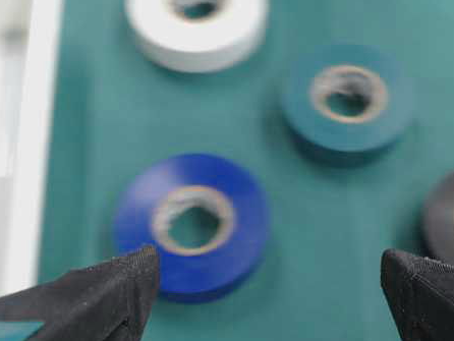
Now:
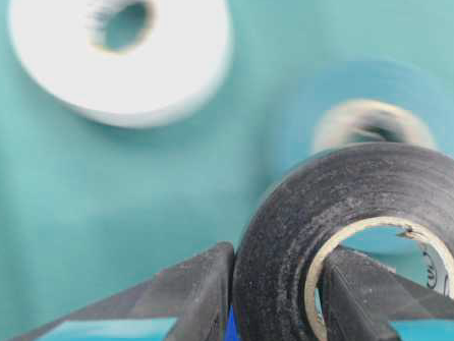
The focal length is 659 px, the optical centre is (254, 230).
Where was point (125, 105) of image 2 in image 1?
[190, 49]
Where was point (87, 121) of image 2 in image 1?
[157, 68]
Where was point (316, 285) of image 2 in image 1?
moved
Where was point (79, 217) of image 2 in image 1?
[143, 125]
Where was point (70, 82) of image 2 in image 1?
[155, 32]
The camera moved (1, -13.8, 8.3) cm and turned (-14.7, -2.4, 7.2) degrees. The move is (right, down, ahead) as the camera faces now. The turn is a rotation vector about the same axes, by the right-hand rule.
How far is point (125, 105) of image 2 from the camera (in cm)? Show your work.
Match in image 1: (190, 49)
Lens distortion: small
Without the rotation = (190, 49) rotated by (14.7, 2.4, -7.2) degrees = (176, -140)
Shift in y = -140 - 105 = -245 px
Pixels from centre = -140 - 230 = -370 px
Depth = (focal length · move down - pixels from centre · move ahead) / shift = (659 · (-13.8) - (-370) · 8.3) / (-245) = (-9094.2 - (-3071)) / (-245) = -6023.2 / (-245) = 24.6 cm
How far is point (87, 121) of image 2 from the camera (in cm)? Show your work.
Match in image 1: (157, 68)
Lens distortion: small
Without the rotation = (157, 68) rotated by (14.7, 2.4, -7.2) degrees = (144, -112)
Shift in y = -112 - 121 = -233 px
Pixels from centre = -112 - 230 = -342 px
Depth = (focal length · move down - pixels from centre · move ahead) / shift = (659 · (-13.8) - (-342) · 8.3) / (-233) = (-9094.2 - (-2838.6)) / (-233) = -6255.6 / (-233) = 26.8 cm
